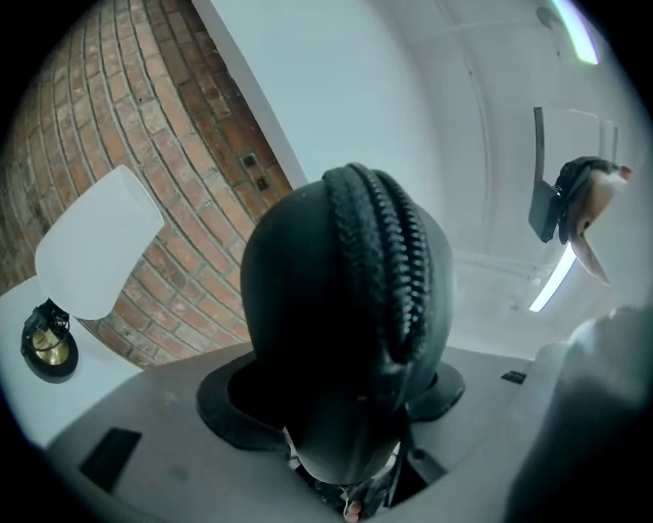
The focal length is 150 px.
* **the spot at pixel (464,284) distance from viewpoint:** 1847 millimetres
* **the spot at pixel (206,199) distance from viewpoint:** 319 millimetres
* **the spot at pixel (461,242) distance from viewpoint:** 1538 millimetres
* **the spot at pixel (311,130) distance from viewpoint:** 314 millimetres
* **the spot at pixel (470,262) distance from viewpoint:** 1459 millimetres
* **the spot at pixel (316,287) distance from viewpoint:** 65 millimetres
